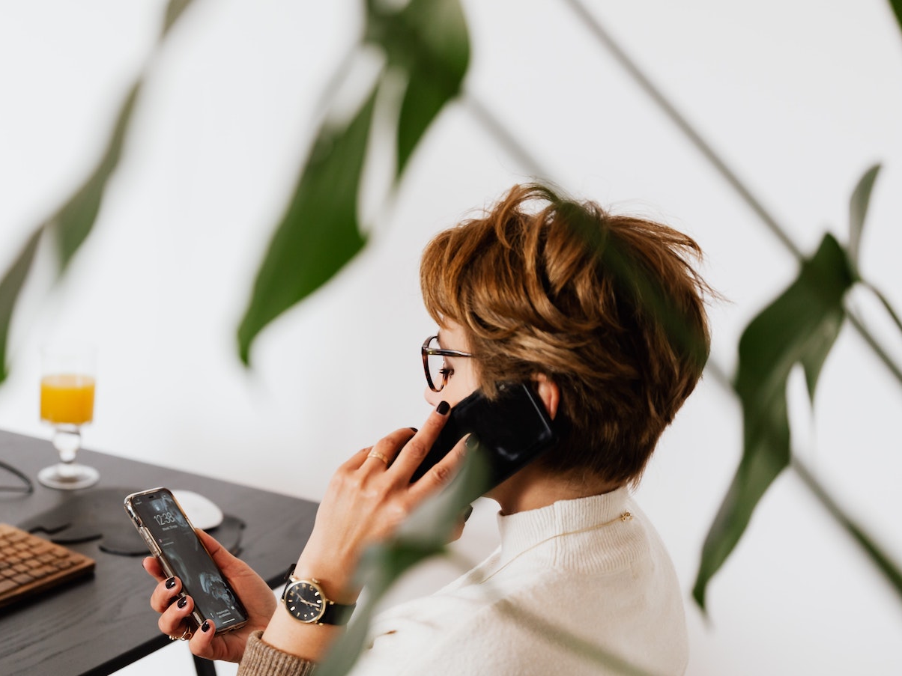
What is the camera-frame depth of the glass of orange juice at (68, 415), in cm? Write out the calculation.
Edge pixels: (68, 341), (68, 490)
Physical span across the line of sight ~ 21.8 cm
Apparent span = 490 - 341 = 149 px
Focal length ~ 1130 px
Depth = focal length * physical span / apparent span = 1130 * 21.8 / 149 = 165.3 cm
